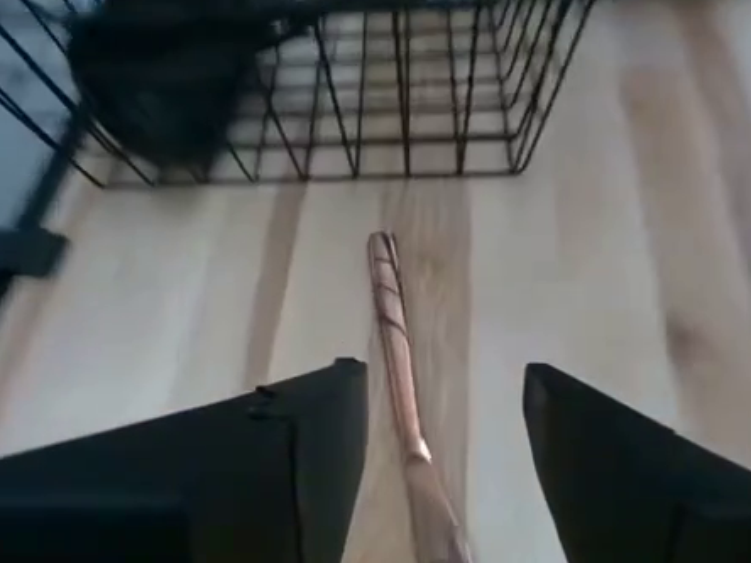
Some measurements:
Estimate the vertical offset, in the gripper's own frame, from the end-effector axis to the black basket located at (278, 87). -> up 2.2in
Relative to my gripper, is the black basket located at (278, 87) on the left or the right? -> left
In the approach direction, what's the distance between the fingertips and the black basket located at (278, 87)? -> ~10.9in
